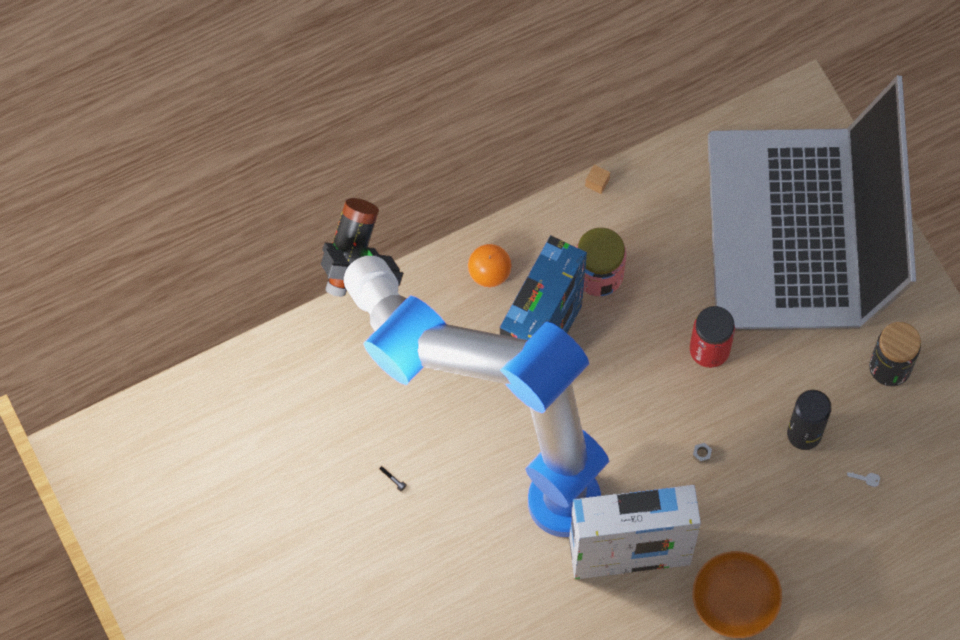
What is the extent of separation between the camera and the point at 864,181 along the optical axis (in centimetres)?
453.5

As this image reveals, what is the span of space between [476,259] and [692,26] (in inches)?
42.97

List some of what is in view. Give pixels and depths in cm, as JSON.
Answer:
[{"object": "cube", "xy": [597, 179], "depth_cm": 457.4}, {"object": "bowl", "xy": [737, 594], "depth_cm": 437.5}]

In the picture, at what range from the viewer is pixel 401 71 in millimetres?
5388

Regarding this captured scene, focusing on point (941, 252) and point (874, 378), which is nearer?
point (874, 378)

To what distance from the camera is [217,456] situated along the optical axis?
445.2cm

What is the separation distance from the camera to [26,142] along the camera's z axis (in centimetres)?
534.0

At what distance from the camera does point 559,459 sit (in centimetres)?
415.5

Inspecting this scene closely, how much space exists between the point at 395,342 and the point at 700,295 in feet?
2.369

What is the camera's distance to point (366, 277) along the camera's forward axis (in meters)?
4.113

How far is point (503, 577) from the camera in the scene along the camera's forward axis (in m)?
4.388

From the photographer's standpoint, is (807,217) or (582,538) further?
(807,217)

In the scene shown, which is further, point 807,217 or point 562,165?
point 562,165

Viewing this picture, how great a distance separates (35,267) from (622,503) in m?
1.489

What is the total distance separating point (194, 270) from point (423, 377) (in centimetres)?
88.6

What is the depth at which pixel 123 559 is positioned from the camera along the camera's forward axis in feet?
14.427

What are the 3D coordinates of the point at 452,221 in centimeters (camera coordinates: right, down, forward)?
(-4.9, -17.4, 528.8)

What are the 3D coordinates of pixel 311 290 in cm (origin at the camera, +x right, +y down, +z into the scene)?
(-29.6, -5.2, 524.3)
